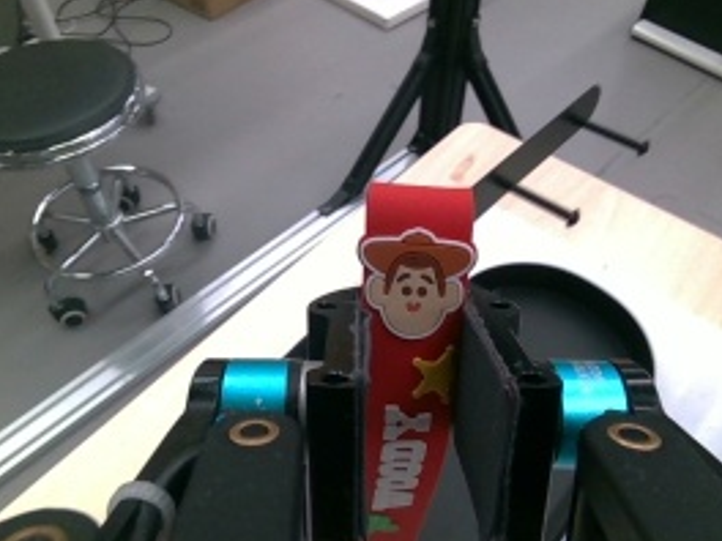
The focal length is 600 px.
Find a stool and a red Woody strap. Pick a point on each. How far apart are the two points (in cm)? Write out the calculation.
Stool: pixel (45, 102), depth ≈ 93.4 cm
Red Woody strap: pixel (417, 250), depth ≈ 8.8 cm
Gap in the image plane ≈ 58.9 cm
Depth gap = 93.4 − 8.8 = 84.6 cm
Total distance = √(gap in the image plane² + depth gap²) = √(58.9² + 84.6²) = 103.1 cm
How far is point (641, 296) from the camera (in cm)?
47.9
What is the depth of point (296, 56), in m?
1.809
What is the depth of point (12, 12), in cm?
179.2
